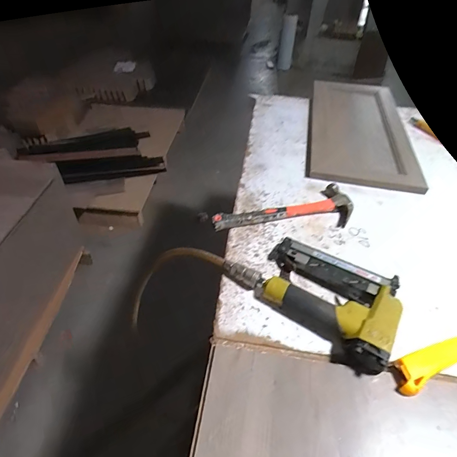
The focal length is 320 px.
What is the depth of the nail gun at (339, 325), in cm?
46.2
